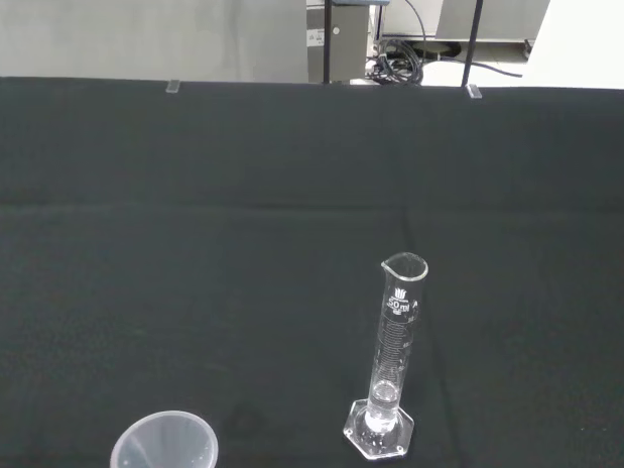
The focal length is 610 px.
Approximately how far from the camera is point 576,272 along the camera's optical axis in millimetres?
708

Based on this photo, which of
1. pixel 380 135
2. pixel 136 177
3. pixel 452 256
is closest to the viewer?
pixel 452 256

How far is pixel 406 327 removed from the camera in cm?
44.2

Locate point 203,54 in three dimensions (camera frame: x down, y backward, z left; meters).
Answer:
(-0.570, -1.968, 0.346)

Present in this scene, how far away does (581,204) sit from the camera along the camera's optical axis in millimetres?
807

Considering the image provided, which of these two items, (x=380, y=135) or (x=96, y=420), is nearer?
(x=96, y=420)

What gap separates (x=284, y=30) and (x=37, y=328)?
5.134 feet

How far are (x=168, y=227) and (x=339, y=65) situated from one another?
164.5 centimetres

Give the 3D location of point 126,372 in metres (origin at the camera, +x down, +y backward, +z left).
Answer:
(0.131, -0.582, 0.174)

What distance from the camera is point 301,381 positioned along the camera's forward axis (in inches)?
22.83

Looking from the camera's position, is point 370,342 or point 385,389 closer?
point 385,389

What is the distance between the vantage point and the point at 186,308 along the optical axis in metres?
0.646

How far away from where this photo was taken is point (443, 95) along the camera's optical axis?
102.2cm

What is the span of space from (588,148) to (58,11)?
1.538m

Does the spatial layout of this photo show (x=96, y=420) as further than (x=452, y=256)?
No

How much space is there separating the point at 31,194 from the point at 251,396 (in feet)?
1.386

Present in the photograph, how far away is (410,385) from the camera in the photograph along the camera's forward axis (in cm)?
58.0

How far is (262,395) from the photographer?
0.566 m

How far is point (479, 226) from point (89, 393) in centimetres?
48.2

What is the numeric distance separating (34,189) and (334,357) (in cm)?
45.8

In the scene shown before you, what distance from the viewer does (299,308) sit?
2.136ft

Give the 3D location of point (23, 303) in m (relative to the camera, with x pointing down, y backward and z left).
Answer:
(0.072, -0.646, 0.300)

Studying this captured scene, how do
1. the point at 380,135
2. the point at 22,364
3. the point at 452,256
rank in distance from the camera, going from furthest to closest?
the point at 380,135, the point at 452,256, the point at 22,364
